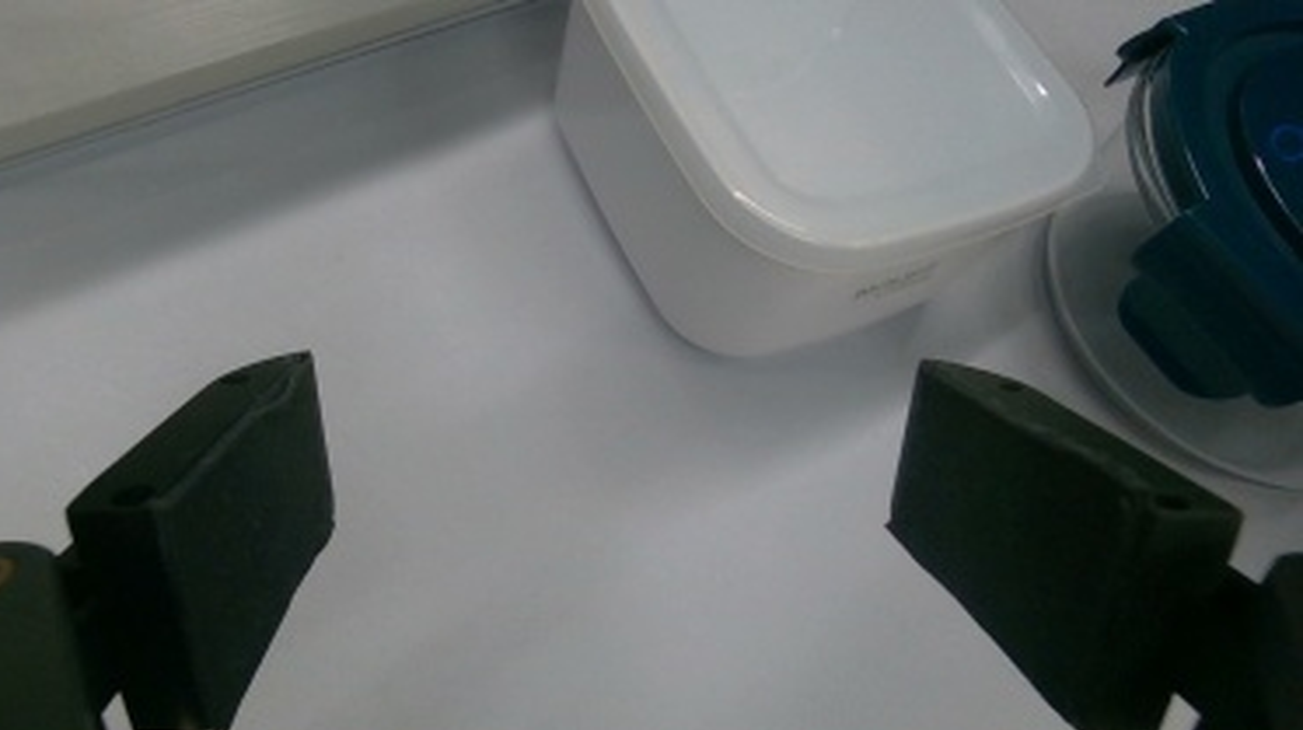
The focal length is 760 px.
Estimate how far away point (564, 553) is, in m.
0.19
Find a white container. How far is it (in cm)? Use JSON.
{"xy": [815, 141], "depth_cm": 17.1}
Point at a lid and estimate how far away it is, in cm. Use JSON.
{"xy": [875, 127], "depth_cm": 17.7}
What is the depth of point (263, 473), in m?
0.09
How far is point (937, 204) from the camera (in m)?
0.17
